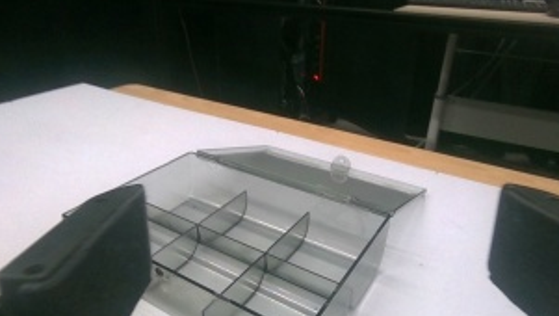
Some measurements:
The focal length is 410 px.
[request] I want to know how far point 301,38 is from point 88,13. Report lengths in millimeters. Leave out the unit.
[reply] 1125
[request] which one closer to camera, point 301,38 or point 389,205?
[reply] point 389,205
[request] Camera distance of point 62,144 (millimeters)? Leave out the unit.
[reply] 477
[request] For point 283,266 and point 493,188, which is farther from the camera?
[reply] point 493,188
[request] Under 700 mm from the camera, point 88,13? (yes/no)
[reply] No
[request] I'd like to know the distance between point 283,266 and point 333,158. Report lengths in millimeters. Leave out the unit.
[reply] 224
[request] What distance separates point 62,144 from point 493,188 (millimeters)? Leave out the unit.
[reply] 481
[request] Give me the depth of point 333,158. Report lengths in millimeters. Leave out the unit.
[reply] 460
